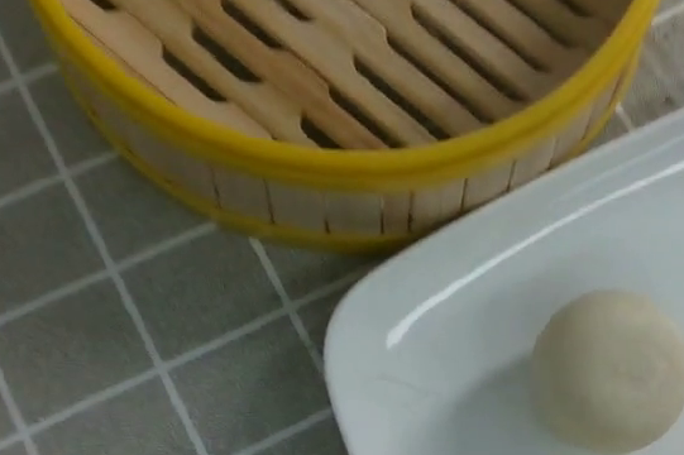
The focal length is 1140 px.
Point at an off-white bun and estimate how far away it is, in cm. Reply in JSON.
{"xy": [611, 360], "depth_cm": 36.1}
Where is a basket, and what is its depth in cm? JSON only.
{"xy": [347, 6], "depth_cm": 40.3}
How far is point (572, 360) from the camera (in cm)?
36.3
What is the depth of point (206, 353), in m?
0.405
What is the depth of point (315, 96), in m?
0.386
